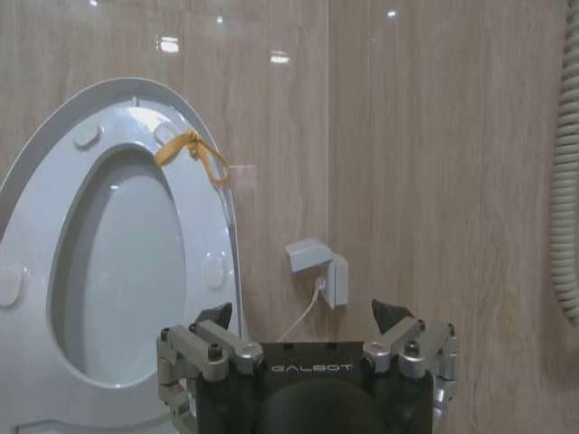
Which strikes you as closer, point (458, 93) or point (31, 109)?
point (458, 93)

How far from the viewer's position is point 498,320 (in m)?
0.321

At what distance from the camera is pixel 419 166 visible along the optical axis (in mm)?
455

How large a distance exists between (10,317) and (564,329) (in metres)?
0.668

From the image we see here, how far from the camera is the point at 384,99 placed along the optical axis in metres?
0.559

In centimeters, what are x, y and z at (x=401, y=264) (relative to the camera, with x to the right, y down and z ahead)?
(19.2, 6.1, 50.5)

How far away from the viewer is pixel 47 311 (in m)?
0.431

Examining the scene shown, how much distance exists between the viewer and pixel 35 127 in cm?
69.1

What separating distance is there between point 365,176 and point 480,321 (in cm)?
33.9

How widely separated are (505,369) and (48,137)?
717mm

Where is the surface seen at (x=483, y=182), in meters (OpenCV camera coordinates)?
(0.228, -0.031, 0.341)

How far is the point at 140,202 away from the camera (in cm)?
53.0

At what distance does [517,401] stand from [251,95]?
736 mm

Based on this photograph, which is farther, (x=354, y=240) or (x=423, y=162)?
(x=354, y=240)

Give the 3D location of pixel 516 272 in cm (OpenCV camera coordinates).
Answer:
(23.7, 4.4, 30.1)

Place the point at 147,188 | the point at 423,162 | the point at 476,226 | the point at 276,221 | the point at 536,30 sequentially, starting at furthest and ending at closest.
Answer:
the point at 276,221 > the point at 147,188 > the point at 423,162 > the point at 476,226 > the point at 536,30

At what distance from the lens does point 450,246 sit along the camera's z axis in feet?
1.282

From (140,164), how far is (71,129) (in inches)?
4.49

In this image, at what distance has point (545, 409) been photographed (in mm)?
272

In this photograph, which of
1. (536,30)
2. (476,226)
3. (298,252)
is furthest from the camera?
(298,252)

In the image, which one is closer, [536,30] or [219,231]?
[536,30]

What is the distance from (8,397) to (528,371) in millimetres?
644

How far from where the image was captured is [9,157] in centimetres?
67.6
